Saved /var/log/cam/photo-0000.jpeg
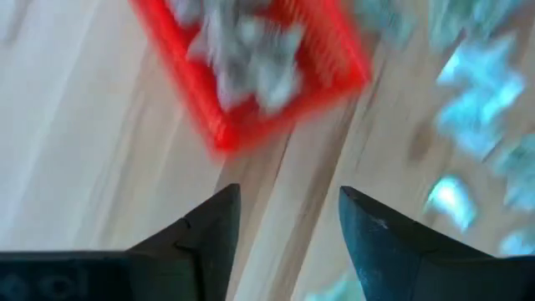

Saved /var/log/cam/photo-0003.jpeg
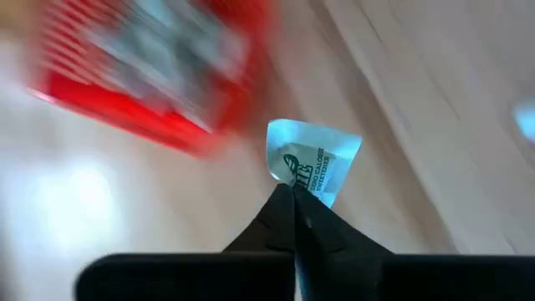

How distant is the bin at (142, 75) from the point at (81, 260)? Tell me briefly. Somewhere around 17.6 centimetres.
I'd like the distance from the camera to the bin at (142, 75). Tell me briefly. Roughly 19.6 centimetres.
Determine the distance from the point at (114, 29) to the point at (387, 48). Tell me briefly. roughly 19.4 centimetres
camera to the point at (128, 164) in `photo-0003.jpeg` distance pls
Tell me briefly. Somewhere near 22.5 centimetres.
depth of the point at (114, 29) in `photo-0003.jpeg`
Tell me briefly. About 20.2 centimetres from the camera.
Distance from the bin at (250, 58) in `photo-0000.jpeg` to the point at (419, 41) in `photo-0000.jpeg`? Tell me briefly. That's roughly 14.8 centimetres.
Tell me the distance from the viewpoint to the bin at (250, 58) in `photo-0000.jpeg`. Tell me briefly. I'd say 19.4 centimetres.
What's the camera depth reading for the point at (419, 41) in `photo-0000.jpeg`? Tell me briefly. Roughly 22.9 centimetres.
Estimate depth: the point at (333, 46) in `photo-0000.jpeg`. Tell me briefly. It's about 18.8 centimetres away.
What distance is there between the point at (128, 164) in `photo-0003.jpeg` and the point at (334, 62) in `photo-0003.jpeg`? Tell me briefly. About 18.0 centimetres.
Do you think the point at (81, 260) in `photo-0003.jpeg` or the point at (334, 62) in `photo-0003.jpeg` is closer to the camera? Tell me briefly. It's the point at (334, 62) in `photo-0003.jpeg`.
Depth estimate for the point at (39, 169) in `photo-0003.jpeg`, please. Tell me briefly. The point at (39, 169) in `photo-0003.jpeg` sits about 26.1 centimetres away.
